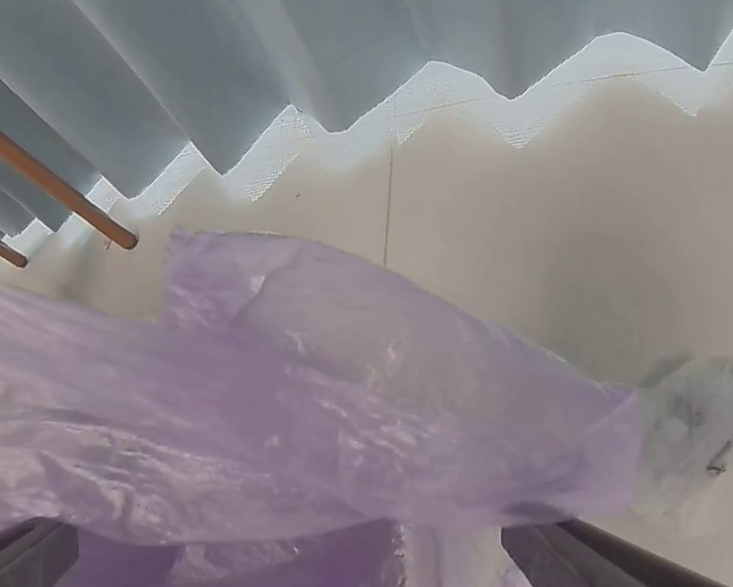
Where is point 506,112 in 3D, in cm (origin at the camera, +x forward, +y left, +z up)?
(52.6, -17.0, 21.3)

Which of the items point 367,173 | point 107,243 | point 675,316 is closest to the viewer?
point 675,316

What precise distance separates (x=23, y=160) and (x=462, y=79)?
1.896 feet

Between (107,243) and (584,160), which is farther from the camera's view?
(107,243)

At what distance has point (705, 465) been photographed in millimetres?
240

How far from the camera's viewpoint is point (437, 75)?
569mm

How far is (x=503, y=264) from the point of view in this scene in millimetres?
431

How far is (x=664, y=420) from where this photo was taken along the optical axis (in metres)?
0.282

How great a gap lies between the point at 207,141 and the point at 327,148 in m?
0.160

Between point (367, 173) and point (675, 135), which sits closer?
point (675, 135)

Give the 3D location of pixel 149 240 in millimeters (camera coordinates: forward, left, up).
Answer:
(651, 328, 82)

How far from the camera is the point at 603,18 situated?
469 mm

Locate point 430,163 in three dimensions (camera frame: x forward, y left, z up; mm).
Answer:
(527, -76, 149)

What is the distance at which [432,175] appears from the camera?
51.7cm

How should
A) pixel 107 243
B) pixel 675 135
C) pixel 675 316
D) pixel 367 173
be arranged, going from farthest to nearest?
pixel 107 243, pixel 367 173, pixel 675 135, pixel 675 316

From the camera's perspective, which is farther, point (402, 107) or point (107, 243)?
point (107, 243)

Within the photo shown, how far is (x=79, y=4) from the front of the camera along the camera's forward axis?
37.2cm

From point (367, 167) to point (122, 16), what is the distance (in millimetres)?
333

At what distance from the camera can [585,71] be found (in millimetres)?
510

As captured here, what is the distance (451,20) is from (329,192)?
24.4 cm

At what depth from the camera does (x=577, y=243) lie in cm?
41.4

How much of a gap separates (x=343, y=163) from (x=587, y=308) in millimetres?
343

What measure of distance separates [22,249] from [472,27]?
896 millimetres
